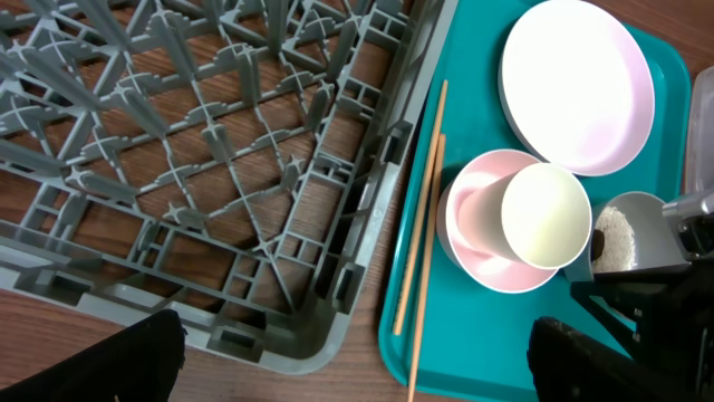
Q: What's the z-distance of the spot at (626, 106) from the camera? Use inches. No need to be exact. Leave out the unit.
A: 15
Q: I'd like the distance from the camera to the spot at (555, 262). Use inches. No need to be exact. Leave out the unit.
A: 10
Q: I need the actual distance from the spot at (367, 255) to the spot at (659, 166), not the on-screen one. Use inches. No need to be exact. Leave out the unit.
A: 15
Q: From this vantage point, how far off is the spot at (107, 153)? Use inches. No need to be exact. Leave out the unit.
A: 10
Q: How far away does the spot at (407, 260) sit from the point where this was shot? Use inches. No need to be exact. Leave out the unit.
A: 13
Q: The spot at (659, 166) is how far from the camera? Use inches. No need to be exact. Leave out the unit.
A: 16
Q: Depth estimate for the spot at (367, 255), please. Use inches. No need to be exact. Leave out the unit.
A: 8
Q: Checking: how far is the spot at (407, 260) from the spot at (626, 106)? Use inches. No need to be exact. Leave out the unit.
A: 12
